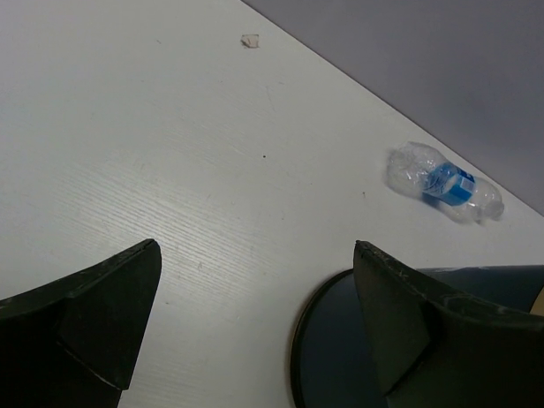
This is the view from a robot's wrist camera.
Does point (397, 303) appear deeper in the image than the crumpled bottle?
no
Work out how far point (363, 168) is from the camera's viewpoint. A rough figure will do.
51 centimetres
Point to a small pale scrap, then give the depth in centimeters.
(250, 41), 47 centimetres
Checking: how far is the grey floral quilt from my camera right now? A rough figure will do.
grey floral quilt not visible
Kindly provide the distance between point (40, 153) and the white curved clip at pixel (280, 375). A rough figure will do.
can't see any white curved clip
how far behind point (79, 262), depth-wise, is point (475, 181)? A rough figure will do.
21 centimetres
